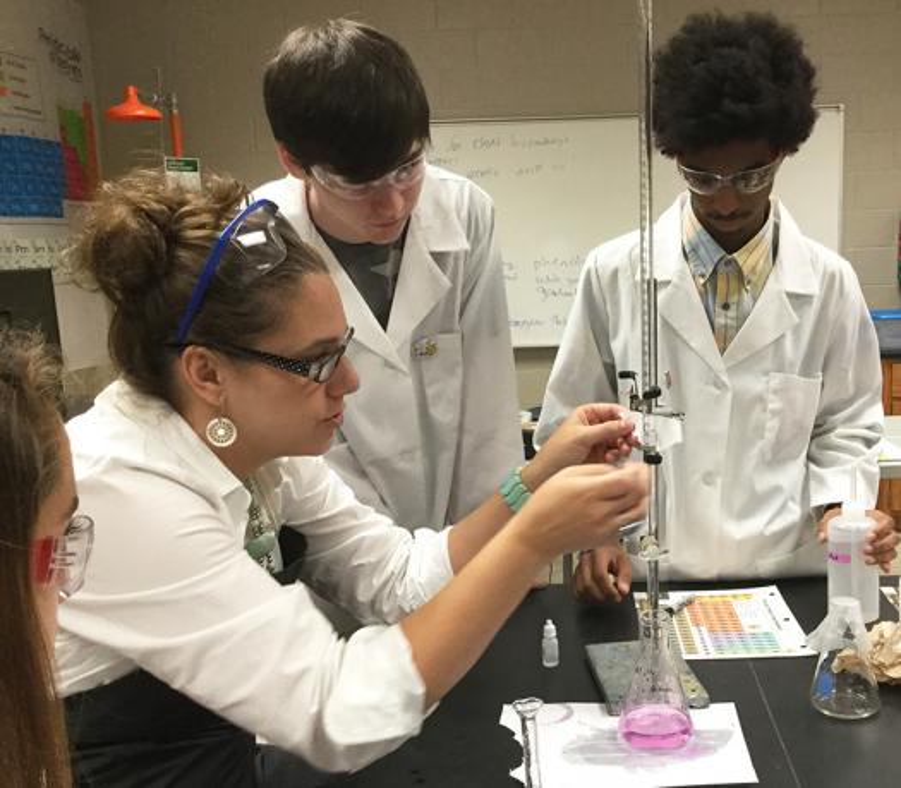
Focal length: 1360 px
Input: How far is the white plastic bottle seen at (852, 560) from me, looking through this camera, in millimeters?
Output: Depth: 1656 millimeters.
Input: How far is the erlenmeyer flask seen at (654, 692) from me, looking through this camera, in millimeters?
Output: Depth: 1486 millimeters.
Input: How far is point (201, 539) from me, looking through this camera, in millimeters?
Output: Depth: 1377 millimeters.
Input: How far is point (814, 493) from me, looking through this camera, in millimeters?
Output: Depth: 1829 millimeters.
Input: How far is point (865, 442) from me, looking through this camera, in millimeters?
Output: Depth: 1859 millimeters.
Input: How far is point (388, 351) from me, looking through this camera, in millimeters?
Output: Depth: 1847 millimeters.
